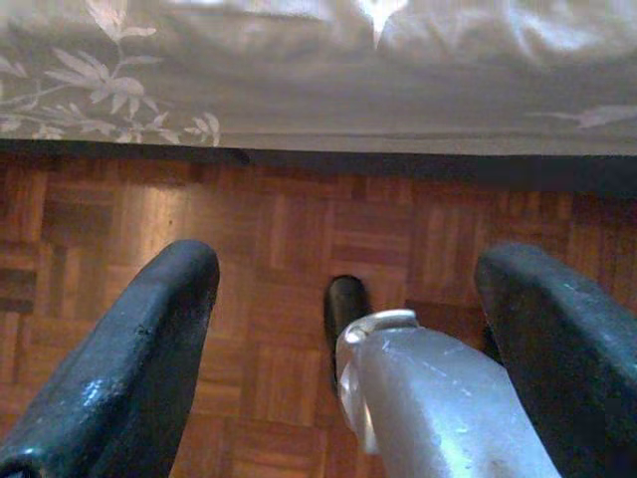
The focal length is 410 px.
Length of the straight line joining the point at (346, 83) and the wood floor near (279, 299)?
42.4 cm
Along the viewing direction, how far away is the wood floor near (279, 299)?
66.0 cm
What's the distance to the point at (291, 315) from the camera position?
65.8 cm
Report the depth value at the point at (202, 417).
67.1 cm
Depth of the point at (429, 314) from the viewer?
64.4 cm
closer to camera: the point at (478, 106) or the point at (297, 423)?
The point at (478, 106)
